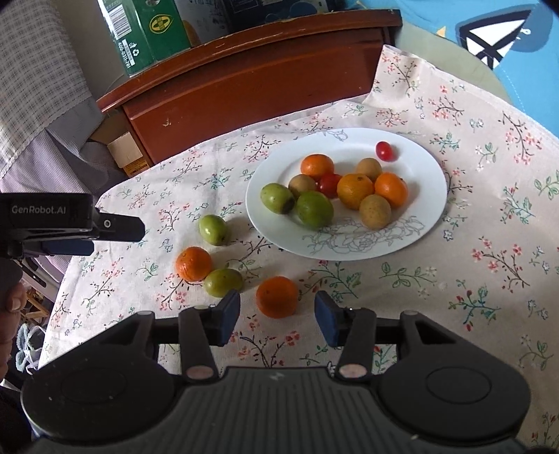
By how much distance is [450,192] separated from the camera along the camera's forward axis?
0.22m

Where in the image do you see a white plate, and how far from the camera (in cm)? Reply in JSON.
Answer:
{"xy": [412, 223], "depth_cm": 19.2}

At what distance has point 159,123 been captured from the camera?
14.47 inches

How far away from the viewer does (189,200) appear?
31.7 centimetres

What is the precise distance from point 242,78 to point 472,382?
409 millimetres

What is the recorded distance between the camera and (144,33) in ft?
0.81

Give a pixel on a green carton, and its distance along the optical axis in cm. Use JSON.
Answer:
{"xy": [146, 31], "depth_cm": 24.7}

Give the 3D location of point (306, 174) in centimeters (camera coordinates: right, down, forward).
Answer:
(3.1, -6.0, 25.5)

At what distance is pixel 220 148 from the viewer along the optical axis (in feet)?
1.24

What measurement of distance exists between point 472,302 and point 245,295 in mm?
177

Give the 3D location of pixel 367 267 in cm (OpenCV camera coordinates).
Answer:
(7.0, 2.5, 19.1)

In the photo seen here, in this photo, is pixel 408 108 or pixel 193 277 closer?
pixel 193 277

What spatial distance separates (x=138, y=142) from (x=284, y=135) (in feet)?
0.84

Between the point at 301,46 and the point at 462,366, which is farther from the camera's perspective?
the point at 301,46

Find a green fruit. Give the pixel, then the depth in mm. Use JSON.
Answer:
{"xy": [223, 282], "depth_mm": 197}

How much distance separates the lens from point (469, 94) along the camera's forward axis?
0.19m

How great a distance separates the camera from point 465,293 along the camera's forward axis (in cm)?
14.9

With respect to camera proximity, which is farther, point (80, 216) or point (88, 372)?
point (80, 216)

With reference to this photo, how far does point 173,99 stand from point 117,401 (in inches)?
16.09

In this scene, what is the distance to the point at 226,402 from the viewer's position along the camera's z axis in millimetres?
46
